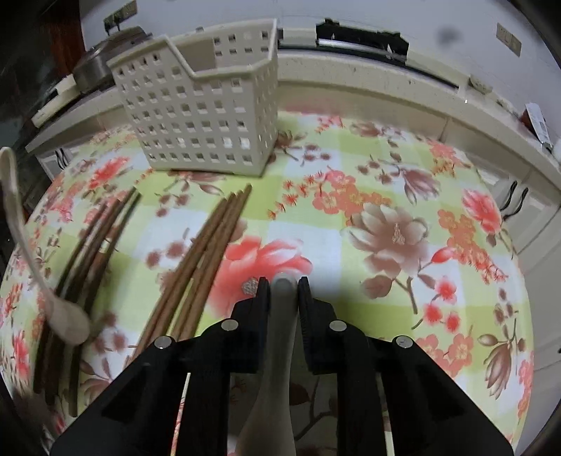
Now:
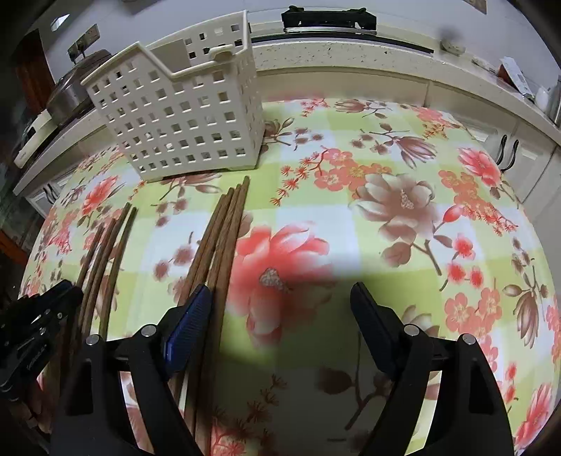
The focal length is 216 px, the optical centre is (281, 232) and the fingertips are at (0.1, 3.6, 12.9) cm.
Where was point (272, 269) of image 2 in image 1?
[255, 279]
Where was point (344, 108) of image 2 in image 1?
[359, 131]
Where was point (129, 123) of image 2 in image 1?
[146, 112]
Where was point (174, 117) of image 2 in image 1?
[189, 115]
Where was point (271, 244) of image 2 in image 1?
[259, 255]
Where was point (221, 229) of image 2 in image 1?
[215, 232]
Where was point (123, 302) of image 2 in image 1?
[113, 281]
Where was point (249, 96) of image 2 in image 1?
[265, 106]
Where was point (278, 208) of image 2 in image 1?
[272, 221]
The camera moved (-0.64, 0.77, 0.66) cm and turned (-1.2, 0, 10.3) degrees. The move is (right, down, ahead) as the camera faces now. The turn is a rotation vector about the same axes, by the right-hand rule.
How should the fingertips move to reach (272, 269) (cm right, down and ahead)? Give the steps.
Match in image 1: (255, 279)
Lens distortion: small
With the camera's turn undone = (255, 279) rotated by (1.2, 0, -10.3) degrees = (263, 278)
Parallax in x = 263 - 272 = -9 px, too small to triangulate
Estimated depth ≈ 14.0 cm
Right of the camera = (x - centre x) · depth / focal length = (272 - 281) · 14.0 / 216 = -0.6 cm
Down from the camera = (y - centre y) · depth / focal length = (269 - 232) · 14.0 / 216 = 2.4 cm
Offset = (right, down, depth) - fingertips = (-0.6, 2.4, 14.0) - (0.1, 3.6, 12.9) = (-0.7, -1.2, 1.1) cm
Would closing now pinch that exact spot? maybe
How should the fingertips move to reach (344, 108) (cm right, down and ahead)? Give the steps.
Match in image 1: (359, 131)
Lens distortion: too large to triangulate
Estimated depth ≈ 25.7 cm
Right of the camera ≈ 8.8 cm
Down from the camera ≈ -17.2 cm
Offset = (right, down, depth) - fingertips = (8.8, -17.2, 25.7) - (0.1, 3.6, 12.9) = (8.7, -20.8, 12.8) cm
Would closing now pinch that exact spot? no
